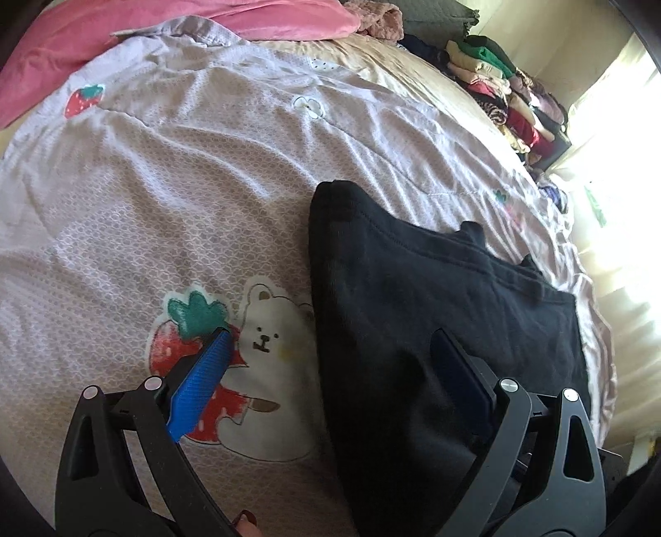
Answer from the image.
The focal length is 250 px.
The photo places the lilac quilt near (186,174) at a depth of 0.13 m.
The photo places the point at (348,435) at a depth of 0.09 m.
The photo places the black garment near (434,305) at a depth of 0.14 m.
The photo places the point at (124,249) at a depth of 0.10 m.
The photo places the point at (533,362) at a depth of 0.15 m.
